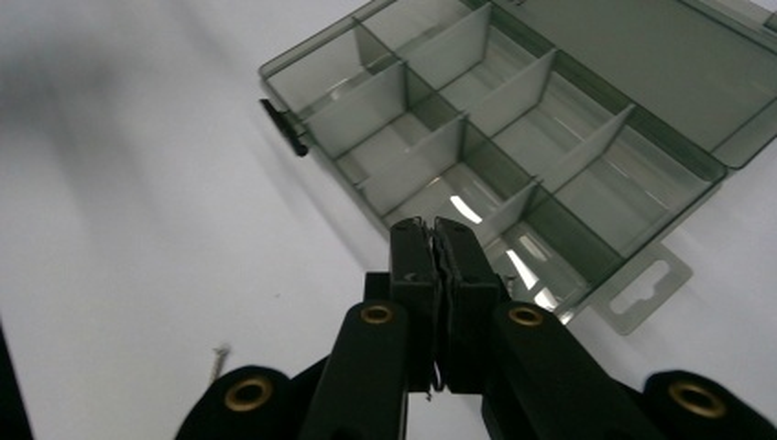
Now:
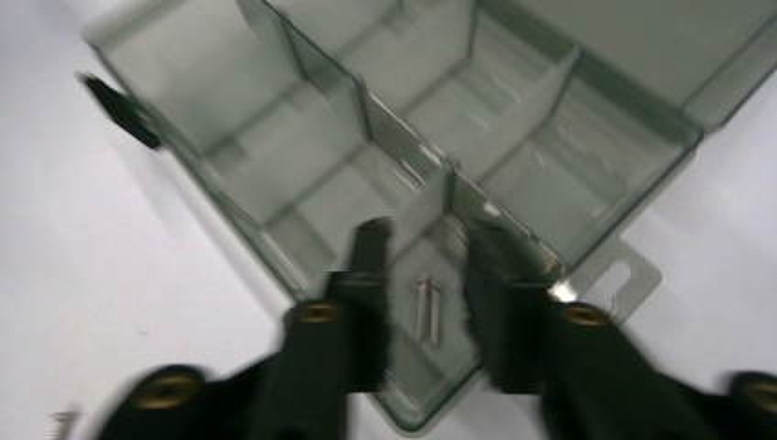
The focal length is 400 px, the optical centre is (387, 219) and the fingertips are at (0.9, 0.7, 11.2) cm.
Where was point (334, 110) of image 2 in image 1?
[442, 137]
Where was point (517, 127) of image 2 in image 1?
[579, 160]
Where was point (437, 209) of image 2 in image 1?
[515, 217]
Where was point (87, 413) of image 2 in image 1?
[235, 352]
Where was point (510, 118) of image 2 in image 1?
[575, 153]
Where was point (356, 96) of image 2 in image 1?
[461, 128]
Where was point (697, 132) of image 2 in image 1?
[722, 171]
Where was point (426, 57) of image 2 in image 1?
[510, 102]
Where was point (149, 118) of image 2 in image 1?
[301, 133]
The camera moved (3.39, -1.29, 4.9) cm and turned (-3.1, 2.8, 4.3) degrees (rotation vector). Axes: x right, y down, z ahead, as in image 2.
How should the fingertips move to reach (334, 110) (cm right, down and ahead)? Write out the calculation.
Match in image 1: (442, 137)
Lens distortion: small
With the camera's turn undone = (442, 137) rotated by (3.1, -2.8, -4.3) degrees = (416, 111)
Shift in x = 416 - 334 = 82 px
Pixels from centre = 416 - 387 = 29 px
Depth = (focal length * move right - pixels from centre * move ahead) / shift = (400 * 3.39 - 29 * 4.9) / 82 = (1356 - 142.1) / 82 = 1213.9 / 82 = 14.8 cm
Right of the camera = (x - centre x) * depth / focal length = (334 - 387) * 14.8 / 400 = -2.0 cm
Down from the camera = (y - centre y) * depth / focal length = (110 - 219) * 14.8 / 400 = -4.0 cm
Offset = (right, down, depth) - fingertips = (-2.0, -4.0, 14.8) - (0.9, 0.7, 11.2) = (-2.9, -4.7, 3.6) cm
If I closed now, would that point be between the fingertips? no
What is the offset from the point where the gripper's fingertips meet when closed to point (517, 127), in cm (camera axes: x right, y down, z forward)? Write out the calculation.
Match in image 1: (579, 160)
Lens distortion: small
With the camera's turn undone = (579, 160) rotated by (3.1, -2.8, -4.3) degrees = (552, 126)
Shift in x = 552 - 517 = 35 px
Pixels from centre = 552 - 387 = 165 px
Depth = (focal length * move right - pixels from centre * move ahead) / shift = (400 * 3.39 - 165 * 4.9) / 35 = (1356 - 808.5) / 35 = 547.5 / 35 = 15.6 cm
Right of the camera = (x - centre x) * depth / focal length = (517 - 387) * 15.6 / 400 = 5.1 cm
Down from the camera = (y - centre y) * depth / focal length = (127 - 219) * 15.6 / 400 = -3.6 cm
Offset = (right, down, depth) - fingertips = (5.1, -3.6, 15.6) - (0.9, 0.7, 11.2) = (4.2, -4.3, 4.4) cm
If I closed now, would that point be between the fingertips? no
